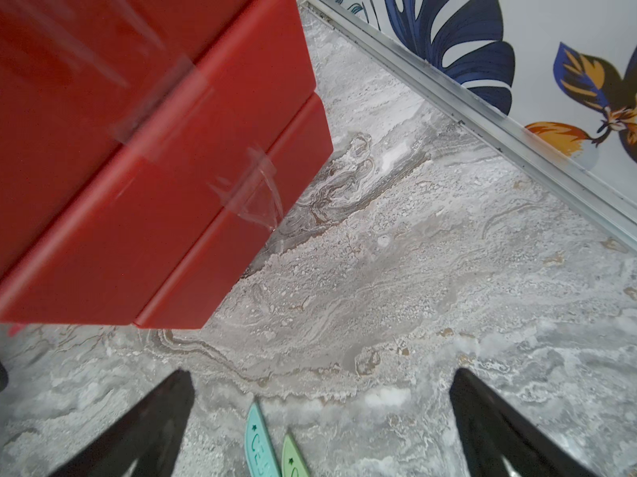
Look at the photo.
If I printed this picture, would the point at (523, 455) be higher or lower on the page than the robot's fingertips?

lower

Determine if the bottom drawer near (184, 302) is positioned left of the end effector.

yes

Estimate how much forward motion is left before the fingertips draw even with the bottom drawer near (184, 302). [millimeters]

approx. 95 mm

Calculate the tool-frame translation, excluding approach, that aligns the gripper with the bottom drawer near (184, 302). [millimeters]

left: 105 mm, then down: 45 mm

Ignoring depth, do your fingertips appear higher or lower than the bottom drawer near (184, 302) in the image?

lower

